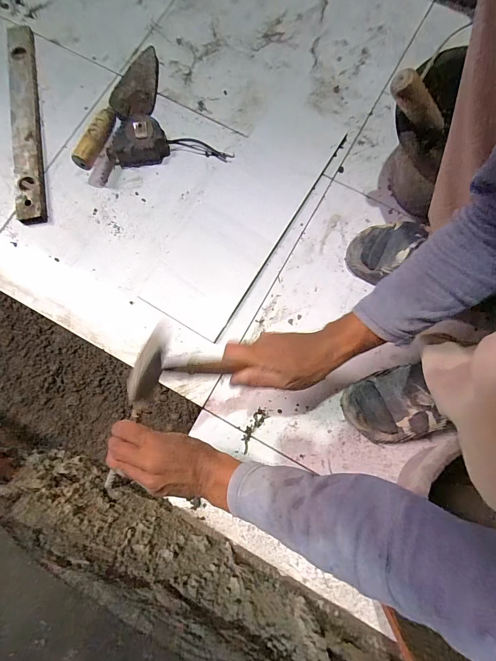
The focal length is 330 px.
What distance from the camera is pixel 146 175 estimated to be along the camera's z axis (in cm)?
65.6

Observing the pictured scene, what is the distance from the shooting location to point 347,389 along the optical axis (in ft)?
1.819

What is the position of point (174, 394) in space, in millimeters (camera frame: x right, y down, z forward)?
(-128, 112, 571)

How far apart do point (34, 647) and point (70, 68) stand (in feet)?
3.187

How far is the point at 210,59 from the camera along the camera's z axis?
71.6 cm

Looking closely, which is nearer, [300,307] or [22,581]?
[22,581]

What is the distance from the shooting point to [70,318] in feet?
1.969

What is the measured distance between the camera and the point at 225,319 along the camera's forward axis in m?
0.596

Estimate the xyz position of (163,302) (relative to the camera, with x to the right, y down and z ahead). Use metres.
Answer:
(-0.154, -0.052, 0.601)

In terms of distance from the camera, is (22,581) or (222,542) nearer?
(22,581)

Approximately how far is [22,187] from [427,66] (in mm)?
740

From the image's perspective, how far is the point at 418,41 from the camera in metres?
0.713

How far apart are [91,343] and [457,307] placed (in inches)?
22.17

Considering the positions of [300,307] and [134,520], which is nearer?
[134,520]

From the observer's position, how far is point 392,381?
1.701 feet

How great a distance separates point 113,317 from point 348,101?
2.144 ft

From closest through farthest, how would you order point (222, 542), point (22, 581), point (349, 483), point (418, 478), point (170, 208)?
point (22, 581)
point (349, 483)
point (418, 478)
point (222, 542)
point (170, 208)

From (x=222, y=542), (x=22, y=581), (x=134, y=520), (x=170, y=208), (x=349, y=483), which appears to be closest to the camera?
(x=22, y=581)

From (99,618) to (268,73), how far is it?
90.5 cm

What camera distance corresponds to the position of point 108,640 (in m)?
0.254

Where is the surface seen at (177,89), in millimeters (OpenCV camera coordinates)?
(-150, -514, 699)

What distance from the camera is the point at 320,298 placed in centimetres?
60.3

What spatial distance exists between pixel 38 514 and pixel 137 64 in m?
0.840
